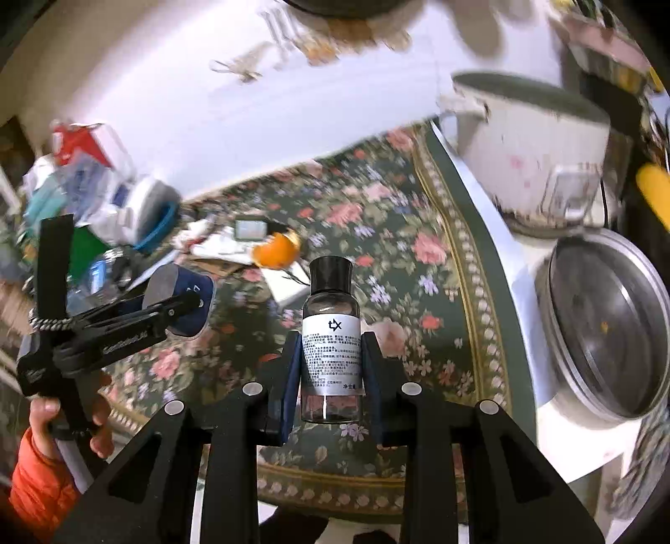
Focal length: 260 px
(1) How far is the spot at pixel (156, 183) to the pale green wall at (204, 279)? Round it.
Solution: This photo doesn't show any pale green wall.
